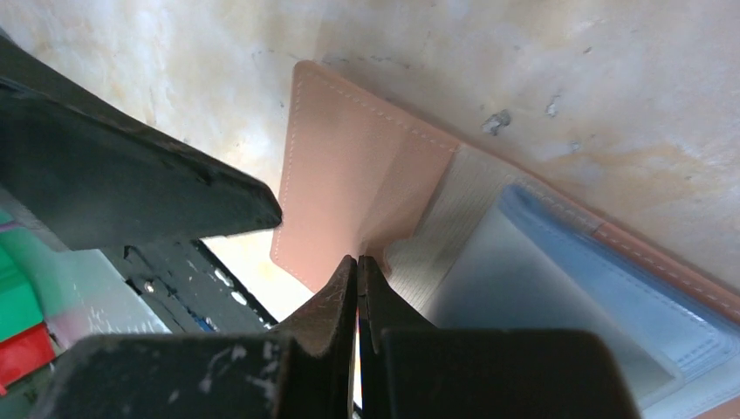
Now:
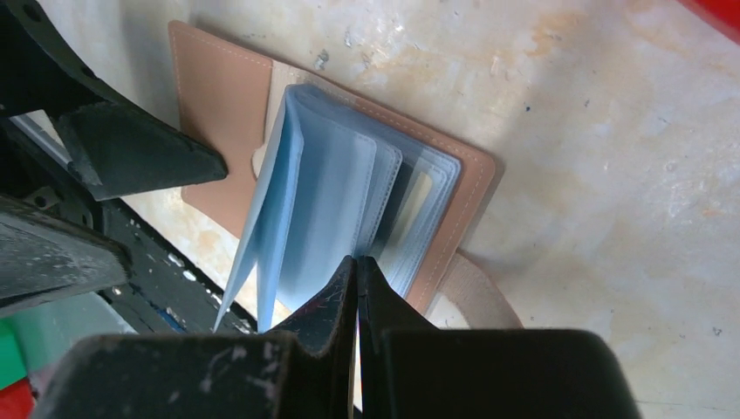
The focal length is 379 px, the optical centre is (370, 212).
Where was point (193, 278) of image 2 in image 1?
[243, 302]
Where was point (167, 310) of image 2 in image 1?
[207, 320]
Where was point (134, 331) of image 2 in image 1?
[166, 327]
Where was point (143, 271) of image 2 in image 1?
[181, 277]
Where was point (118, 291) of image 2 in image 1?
[150, 288]
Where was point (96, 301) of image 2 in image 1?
[124, 287]
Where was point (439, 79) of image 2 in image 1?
[702, 202]
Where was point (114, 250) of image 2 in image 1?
moved
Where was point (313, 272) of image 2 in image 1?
hidden
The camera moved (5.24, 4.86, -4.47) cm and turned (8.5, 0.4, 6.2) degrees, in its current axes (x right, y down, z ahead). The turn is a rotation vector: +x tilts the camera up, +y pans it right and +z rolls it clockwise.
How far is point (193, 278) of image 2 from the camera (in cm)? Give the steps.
Match in image 1: (243, 302)
Lens distortion: small
With the camera's turn undone = (243, 302) rotated by (-8.5, -0.4, -6.2) degrees = (248, 379)
Shift in y = 379 − 278 = 101 px
Pixels from centre = 379 − 212 = 167 px
Depth = (focal length × move down − pixels from centre × move ahead) / shift = (379 × 4.86 − 167 × (-4.47)) / 101 = (1841.94 − (-746.49)) / 101 = 2588.43 / 101 = 25.6 cm
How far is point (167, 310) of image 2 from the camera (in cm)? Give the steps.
Match in image 1: (207, 320)
Lens distortion: small
With the camera's turn undone = (207, 320) rotated by (-8.5, -0.4, -6.2) degrees = (211, 403)
Shift in y = 403 − 310 = 93 px
Pixels from centre = 403 − 212 = 191 px
Depth = (focal length × move down − pixels from centre × move ahead) / shift = (379 × 4.86 − 191 × (-4.47)) / 93 = (1841.94 − (-853.77)) / 93 = 2695.71 / 93 = 29.0 cm
